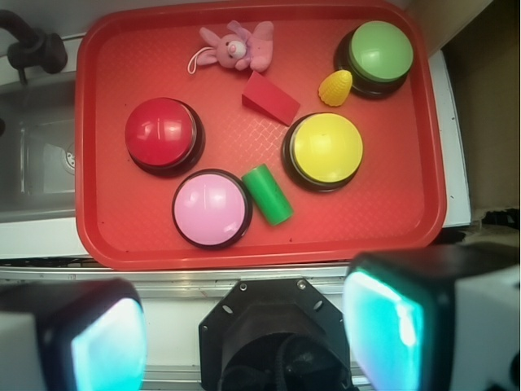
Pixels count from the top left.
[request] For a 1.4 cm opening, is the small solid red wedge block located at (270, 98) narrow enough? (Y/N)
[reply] N
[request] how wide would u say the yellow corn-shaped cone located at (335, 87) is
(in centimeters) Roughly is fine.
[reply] roughly 4 cm
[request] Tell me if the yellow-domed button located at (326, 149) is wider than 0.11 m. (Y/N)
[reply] N
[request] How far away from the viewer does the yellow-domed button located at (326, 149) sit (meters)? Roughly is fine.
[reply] roughly 0.27 m
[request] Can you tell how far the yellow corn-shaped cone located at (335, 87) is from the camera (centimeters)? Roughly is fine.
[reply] roughly 28 cm
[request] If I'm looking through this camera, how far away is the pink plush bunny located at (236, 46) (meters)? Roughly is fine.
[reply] roughly 0.28 m
